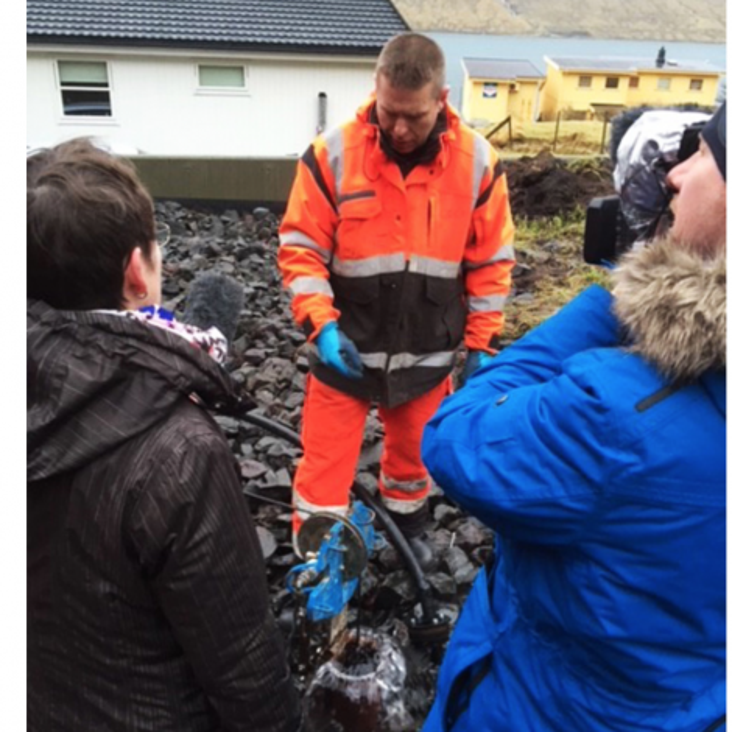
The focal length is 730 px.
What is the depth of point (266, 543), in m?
3.47
